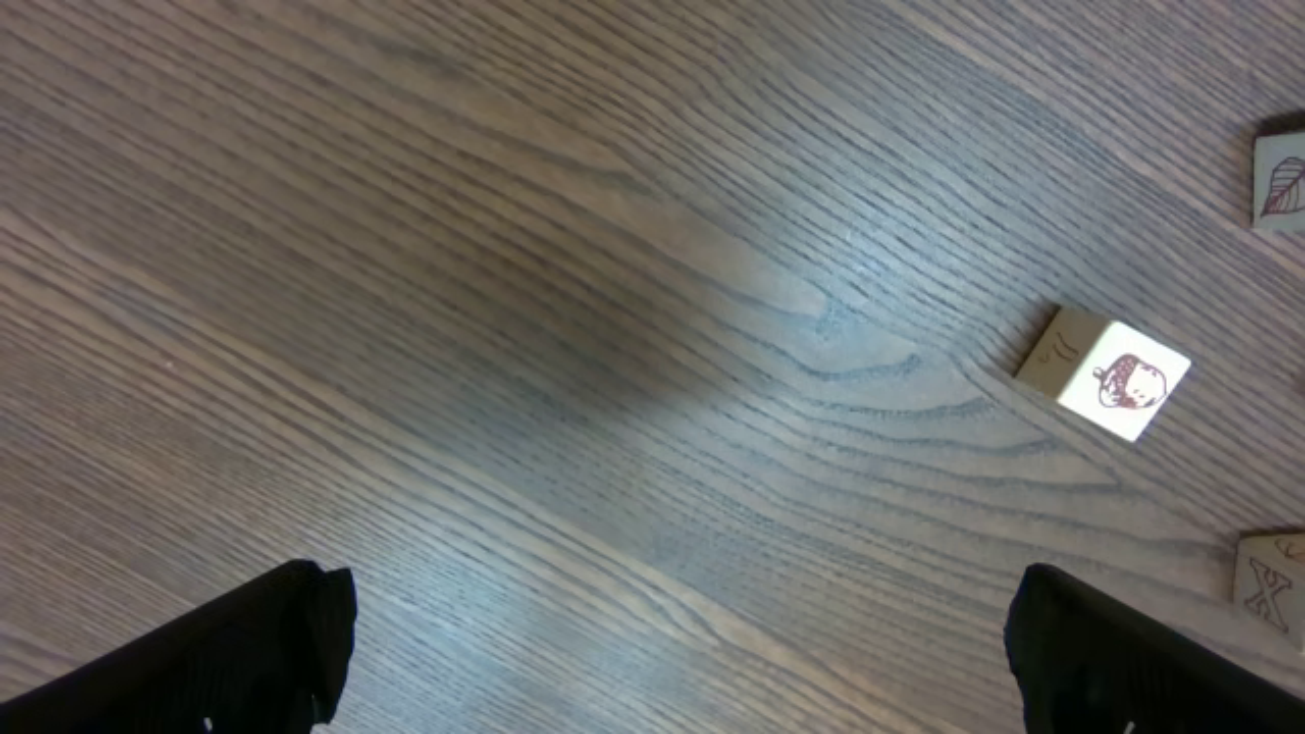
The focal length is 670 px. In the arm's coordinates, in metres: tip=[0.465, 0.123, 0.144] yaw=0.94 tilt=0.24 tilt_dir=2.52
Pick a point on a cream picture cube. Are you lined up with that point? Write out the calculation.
Cream picture cube: pixel (1271, 162)
Spot straight below the gripper: (655, 375)
Error right in the image ≈ 0.198 m
Error up in the image ≈ 0.074 m
Image right, in the arm's axes = (cos(yaw), sin(yaw)) = (cos(0.94), sin(0.94)) = (0.590, 0.808)
Image up, in the arm's axes = (-sin(yaw), cos(yaw)) = (-0.808, 0.590)
Move = error right · image right + error up · image up = 0.198 · (0.590, 0.808) + 0.074 · (-0.808, 0.590) = (0.057, 0.204) m
New position = tip + move = (0.465, 0.123) + (0.057, 0.204) = (0.522, 0.327) m
Length of the move = √(0.057² + 0.204²) = 0.212 m
Lined up (within 0.02 m)? 0.212 ≥ 0.02, so no
